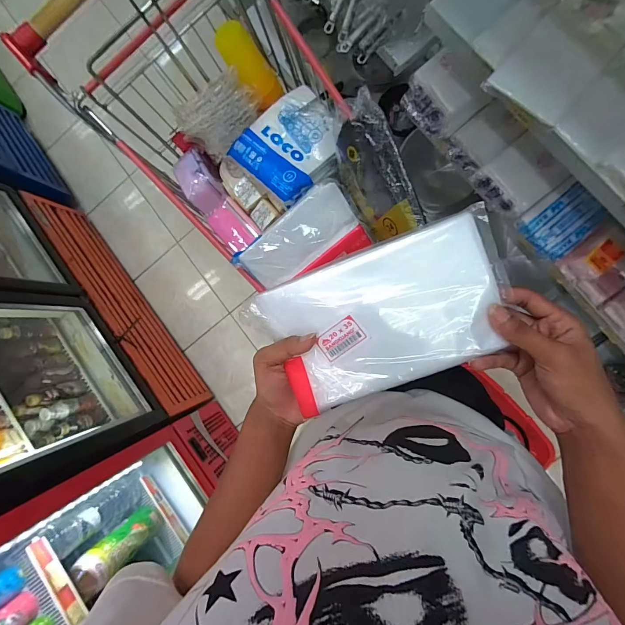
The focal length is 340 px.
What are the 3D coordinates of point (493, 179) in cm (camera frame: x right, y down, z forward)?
(41.4, -30.5, 78.5)

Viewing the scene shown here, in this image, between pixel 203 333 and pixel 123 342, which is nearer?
pixel 123 342

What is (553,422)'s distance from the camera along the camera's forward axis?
0.304 metres

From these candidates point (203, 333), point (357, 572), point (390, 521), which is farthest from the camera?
point (203, 333)

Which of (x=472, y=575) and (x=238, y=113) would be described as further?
(x=238, y=113)

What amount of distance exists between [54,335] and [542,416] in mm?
1270

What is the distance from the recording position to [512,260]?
3.699 feet

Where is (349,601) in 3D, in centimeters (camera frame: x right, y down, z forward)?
(2.1, 16.3, 19.5)

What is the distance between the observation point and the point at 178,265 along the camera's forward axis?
147.0cm

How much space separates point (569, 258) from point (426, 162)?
0.651 meters

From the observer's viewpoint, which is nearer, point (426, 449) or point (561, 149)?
point (426, 449)

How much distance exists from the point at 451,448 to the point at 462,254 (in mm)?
190

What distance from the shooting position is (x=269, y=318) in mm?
337

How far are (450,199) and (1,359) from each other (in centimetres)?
147.4

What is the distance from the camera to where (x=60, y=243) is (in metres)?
1.238

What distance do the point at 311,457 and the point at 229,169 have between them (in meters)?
0.652

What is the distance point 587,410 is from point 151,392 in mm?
1156

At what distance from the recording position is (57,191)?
146.4cm

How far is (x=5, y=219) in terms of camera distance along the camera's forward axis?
3.837 feet

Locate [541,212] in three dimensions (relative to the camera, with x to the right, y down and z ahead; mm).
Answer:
(513, -225, 772)

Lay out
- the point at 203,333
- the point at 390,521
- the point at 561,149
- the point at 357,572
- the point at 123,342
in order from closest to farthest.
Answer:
1. the point at 357,572
2. the point at 390,521
3. the point at 561,149
4. the point at 123,342
5. the point at 203,333

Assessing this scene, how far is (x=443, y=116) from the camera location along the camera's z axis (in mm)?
783

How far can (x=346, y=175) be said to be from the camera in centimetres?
57.9
